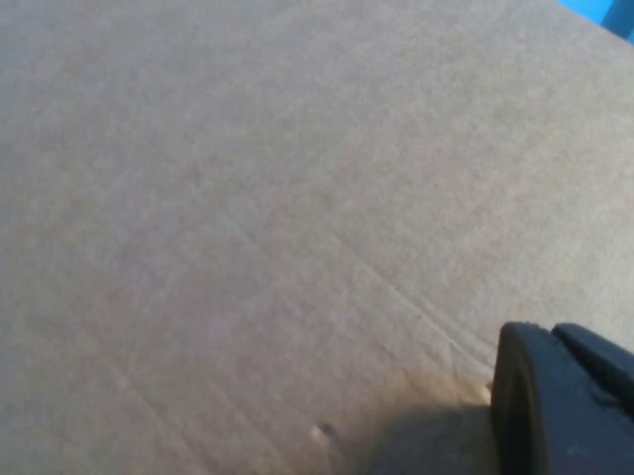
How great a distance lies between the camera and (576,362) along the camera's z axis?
3.85 inches

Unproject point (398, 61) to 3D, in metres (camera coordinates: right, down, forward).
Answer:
(0.026, -0.053, 0.175)

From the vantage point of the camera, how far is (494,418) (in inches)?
4.58

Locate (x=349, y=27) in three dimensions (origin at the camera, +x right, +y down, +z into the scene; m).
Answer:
(0.011, -0.065, 0.180)

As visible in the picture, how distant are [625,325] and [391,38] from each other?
103mm

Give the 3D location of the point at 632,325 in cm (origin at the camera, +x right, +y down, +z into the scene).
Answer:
(7.1, 1.8, 13.4)

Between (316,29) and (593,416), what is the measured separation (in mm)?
134

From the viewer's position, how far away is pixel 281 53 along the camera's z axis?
171mm

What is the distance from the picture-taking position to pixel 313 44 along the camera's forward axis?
0.573 feet

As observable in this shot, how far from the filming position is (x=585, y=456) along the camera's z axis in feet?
0.231

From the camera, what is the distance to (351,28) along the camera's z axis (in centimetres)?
18.0

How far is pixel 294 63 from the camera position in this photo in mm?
169

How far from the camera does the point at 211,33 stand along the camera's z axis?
17.2 cm

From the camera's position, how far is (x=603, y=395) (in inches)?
3.43
